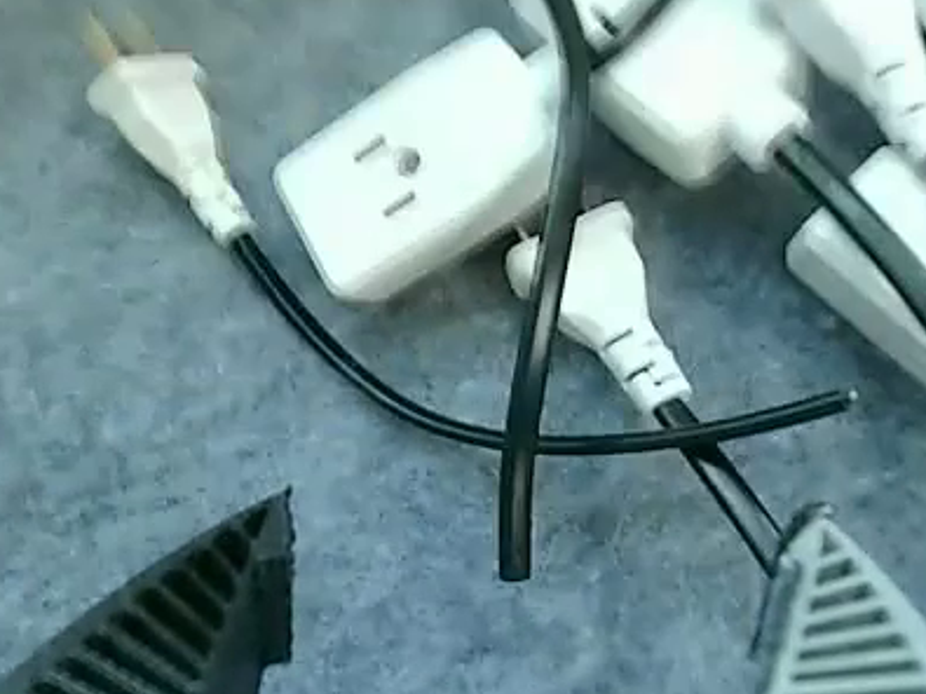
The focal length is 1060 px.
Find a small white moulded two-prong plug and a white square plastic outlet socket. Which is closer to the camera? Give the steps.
Small white moulded two-prong plug: pixel (146, 90), depth ≈ 25.2 cm
White square plastic outlet socket: pixel (439, 160), depth ≈ 22.0 cm
Compare the depths: 22.0 < 25.2
Answer: white square plastic outlet socket
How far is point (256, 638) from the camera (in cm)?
11.9
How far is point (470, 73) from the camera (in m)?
0.224
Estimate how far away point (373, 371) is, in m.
0.232
